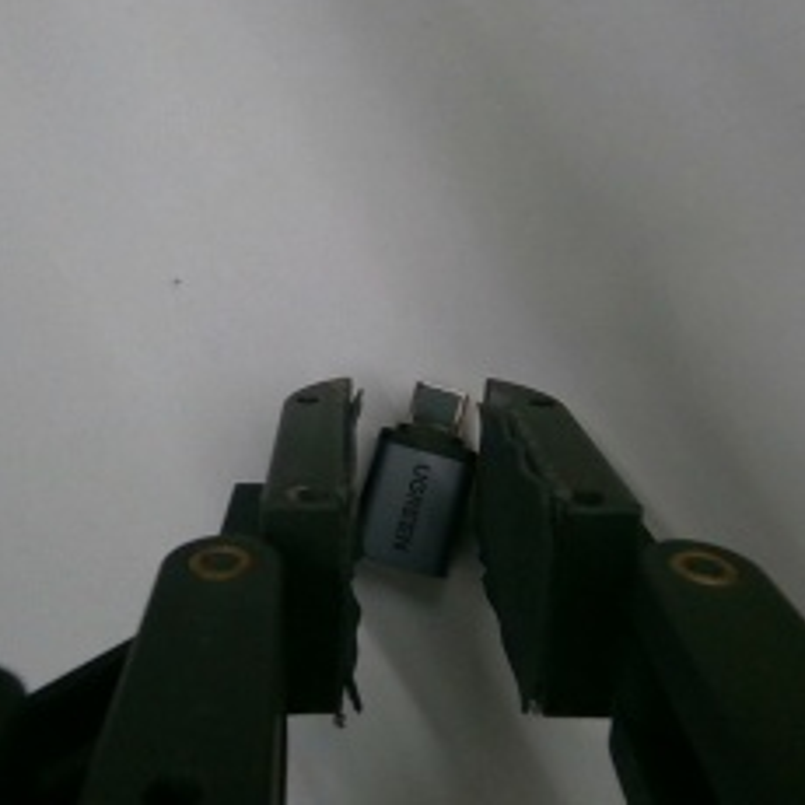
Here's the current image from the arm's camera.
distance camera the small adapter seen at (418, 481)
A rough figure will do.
about 10 centimeters
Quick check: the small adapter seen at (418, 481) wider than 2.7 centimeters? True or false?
false
